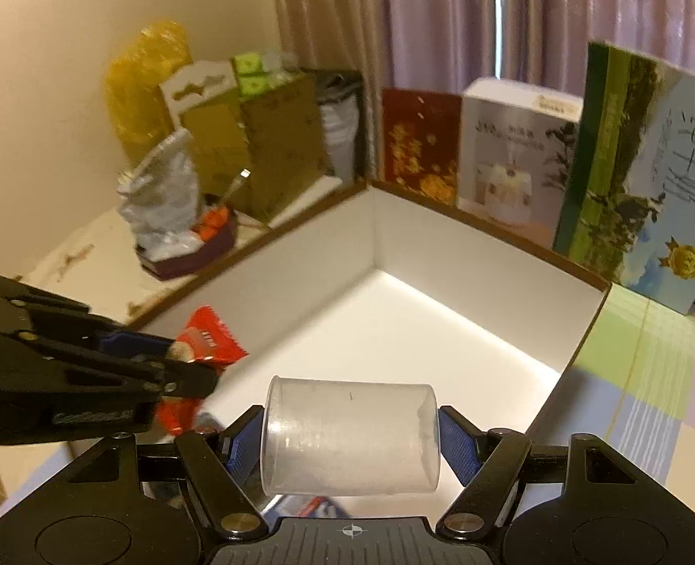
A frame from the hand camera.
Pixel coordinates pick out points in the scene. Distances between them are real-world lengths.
The Euclidean distance from point [311, 150] to point [371, 463] measures 128.5 cm.
Point [291, 84] sits 107.9 cm from the camera.
The camera sees point [367, 410] at a depth of 12.4 cm.
From the camera's viewpoint, the closer of point [471, 245] and point [138, 281] is point [471, 245].
